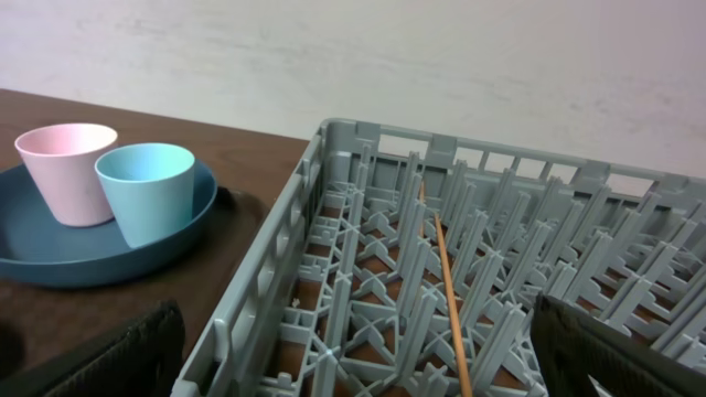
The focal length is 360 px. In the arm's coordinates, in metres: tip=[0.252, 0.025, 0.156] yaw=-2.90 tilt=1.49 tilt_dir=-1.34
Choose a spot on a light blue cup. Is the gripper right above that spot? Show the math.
Light blue cup: at (146, 170)
Where the gripper would land: below the image
Error right in the image ≈ -0.186 m
Error up in the image ≈ 0.239 m
Image right, in the arm's axes = (cos(yaw), sin(yaw)) = (cos(-2.90), sin(-2.90)) = (-0.971, -0.239)
Image up, in the arm's axes = (-sin(yaw), cos(yaw)) = (0.239, -0.971)
Move = error right × image right + error up × image up = -0.186 × (-0.971, -0.239) + 0.239 × (0.239, -0.971) = (0.238, -0.188) m
New position = tip + move = (0.252, 0.025) + (0.238, -0.188) = (0.490, -0.163) m
Distance to move = √(0.238² + (-0.188)²) = 0.303 m
Lined up (within 0.02 m)? 0.303 ≥ 0.02, so no
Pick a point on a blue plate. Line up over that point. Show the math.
Blue plate: at (60, 266)
Where the gripper would land: below the image
Error right in the image ≈ -0.193 m
Error up in the image ≈ 0.126 m
Image right, in the arm's axes = (cos(yaw), sin(yaw)) = (cos(-2.90), sin(-2.90)) = (-0.971, -0.239)
Image up, in the arm's axes = (-sin(yaw), cos(yaw)) = (0.239, -0.971)
Move = error right × image right + error up × image up = -0.193 × (-0.971, -0.239) + 0.126 × (0.239, -0.971) = (0.218, -0.076) m
New position = tip + move = (0.252, 0.025) + (0.218, -0.076) = (0.470, -0.051) m
Distance to move = √(0.218² + (-0.076)²) = 0.231 m
Lined up already (within 0.02 m)? 0.231 ≥ 0.02, so no
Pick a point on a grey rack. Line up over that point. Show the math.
Grey rack: at (599, 247)
Where the gripper would land: below the image
Error right in the image ≈ 0.231 m
Error up in the image ≈ 0.188 m
Image right, in the arm's axes = (cos(yaw), sin(yaw)) = (cos(-2.90), sin(-2.90)) = (-0.971, -0.239)
Image up, in the arm's axes = (-sin(yaw), cos(yaw)) = (0.239, -0.971)
Move = error right × image right + error up × image up = 0.231 × (-0.971, -0.239) + 0.188 × (0.239, -0.971) = (-0.179, -0.238) m
New position = tip + move = (0.252, 0.025) + (-0.179, -0.238) = (0.073, -0.213) m
Distance to move = √((-0.179)² + (-0.238)²) = 0.298 m
Lined up already (within 0.02 m)? 0.298 ≥ 0.02, so no
